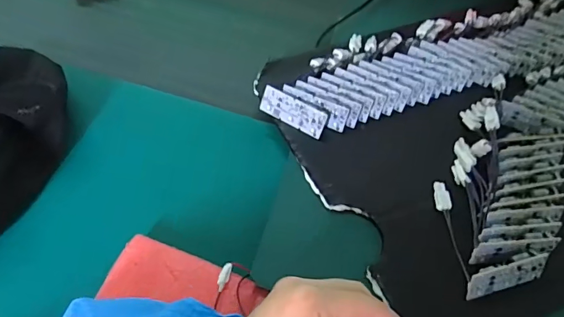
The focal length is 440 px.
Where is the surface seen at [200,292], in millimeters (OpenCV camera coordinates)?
(-60, 100, 311)

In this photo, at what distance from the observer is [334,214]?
36.2cm

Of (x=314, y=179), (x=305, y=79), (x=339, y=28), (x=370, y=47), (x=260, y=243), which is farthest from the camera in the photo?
(x=339, y=28)

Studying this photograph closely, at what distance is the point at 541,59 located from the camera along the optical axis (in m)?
0.471

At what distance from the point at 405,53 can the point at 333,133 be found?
12.8 cm

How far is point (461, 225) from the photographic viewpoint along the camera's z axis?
1.145 ft

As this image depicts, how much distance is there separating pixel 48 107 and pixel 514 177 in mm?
406

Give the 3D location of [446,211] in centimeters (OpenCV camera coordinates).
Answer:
(13.4, 4.4, 36.0)

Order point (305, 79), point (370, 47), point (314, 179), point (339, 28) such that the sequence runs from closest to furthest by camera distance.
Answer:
point (314, 179)
point (305, 79)
point (370, 47)
point (339, 28)

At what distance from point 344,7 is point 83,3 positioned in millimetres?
336

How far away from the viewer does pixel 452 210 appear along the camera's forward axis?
0.360 meters

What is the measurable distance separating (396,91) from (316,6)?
0.238 m

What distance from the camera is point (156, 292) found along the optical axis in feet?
0.996

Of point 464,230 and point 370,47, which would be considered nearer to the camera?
point 464,230

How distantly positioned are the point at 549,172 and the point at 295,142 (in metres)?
0.214

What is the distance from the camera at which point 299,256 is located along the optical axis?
34.0 centimetres

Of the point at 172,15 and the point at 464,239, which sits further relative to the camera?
the point at 172,15

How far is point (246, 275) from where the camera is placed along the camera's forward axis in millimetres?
329

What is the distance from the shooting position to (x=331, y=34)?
538 millimetres

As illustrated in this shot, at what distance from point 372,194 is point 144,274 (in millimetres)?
196

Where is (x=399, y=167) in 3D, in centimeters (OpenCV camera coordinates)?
(10.4, 1.0, 39.5)

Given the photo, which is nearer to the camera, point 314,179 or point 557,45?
point 314,179

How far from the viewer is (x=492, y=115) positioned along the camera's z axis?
0.402m
